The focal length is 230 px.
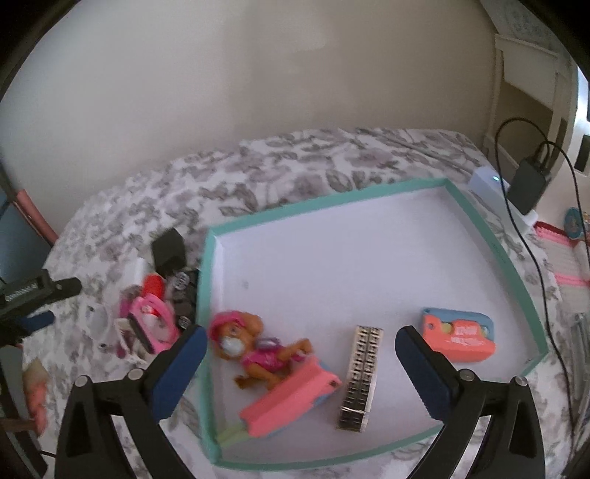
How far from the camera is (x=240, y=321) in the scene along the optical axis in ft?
0.53

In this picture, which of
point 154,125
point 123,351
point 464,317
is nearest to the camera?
point 464,317

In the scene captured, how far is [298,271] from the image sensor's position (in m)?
0.22

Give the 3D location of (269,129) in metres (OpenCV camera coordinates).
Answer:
(-0.067, -0.289, 0.442)

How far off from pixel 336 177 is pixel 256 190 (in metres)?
0.11

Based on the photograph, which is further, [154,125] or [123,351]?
[154,125]

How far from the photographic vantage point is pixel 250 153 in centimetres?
38.2

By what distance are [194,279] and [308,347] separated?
0.13m

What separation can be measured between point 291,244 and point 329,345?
0.360ft

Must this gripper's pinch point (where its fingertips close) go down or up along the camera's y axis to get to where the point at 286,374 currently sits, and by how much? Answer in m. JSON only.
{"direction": "down", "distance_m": 0.047}

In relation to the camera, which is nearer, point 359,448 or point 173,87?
point 359,448

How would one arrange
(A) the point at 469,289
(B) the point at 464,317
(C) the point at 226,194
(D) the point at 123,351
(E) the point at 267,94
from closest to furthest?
(B) the point at 464,317 → (A) the point at 469,289 → (D) the point at 123,351 → (C) the point at 226,194 → (E) the point at 267,94

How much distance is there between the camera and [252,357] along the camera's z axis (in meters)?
0.15

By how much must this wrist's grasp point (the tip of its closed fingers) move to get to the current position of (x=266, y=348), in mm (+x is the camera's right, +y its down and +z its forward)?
(-25, 27, 23)

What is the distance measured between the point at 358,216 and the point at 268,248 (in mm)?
104

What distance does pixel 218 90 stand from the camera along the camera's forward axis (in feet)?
1.19

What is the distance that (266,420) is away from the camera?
111 millimetres

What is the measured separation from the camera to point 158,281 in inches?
9.02

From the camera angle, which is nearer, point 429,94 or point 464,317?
point 464,317

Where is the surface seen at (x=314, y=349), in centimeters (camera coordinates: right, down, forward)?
(1.2, 7.2, 17.1)

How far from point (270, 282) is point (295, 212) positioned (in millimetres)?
78

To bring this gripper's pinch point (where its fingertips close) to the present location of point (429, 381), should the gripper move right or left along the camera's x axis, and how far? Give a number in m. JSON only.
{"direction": "right", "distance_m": 0.049}

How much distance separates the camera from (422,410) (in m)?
0.12

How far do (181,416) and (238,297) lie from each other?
133mm

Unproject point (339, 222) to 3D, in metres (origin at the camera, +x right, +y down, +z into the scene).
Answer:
(0.043, -0.040, 0.240)

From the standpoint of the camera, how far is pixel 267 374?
14.2 cm

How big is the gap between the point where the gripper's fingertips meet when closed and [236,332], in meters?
0.06
